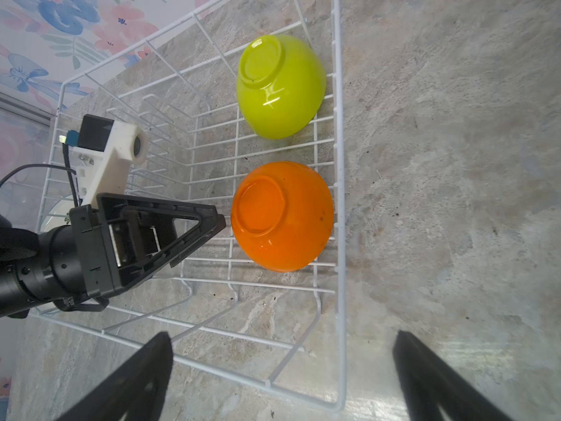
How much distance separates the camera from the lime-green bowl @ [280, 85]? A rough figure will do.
The camera is 24 centimeters from the lime-green bowl @ [280, 85].

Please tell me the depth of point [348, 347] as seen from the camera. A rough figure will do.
Roughly 24 centimeters from the viewpoint.

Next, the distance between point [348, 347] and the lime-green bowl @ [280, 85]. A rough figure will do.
That's roughly 26 centimeters.

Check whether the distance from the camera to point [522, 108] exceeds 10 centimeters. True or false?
True

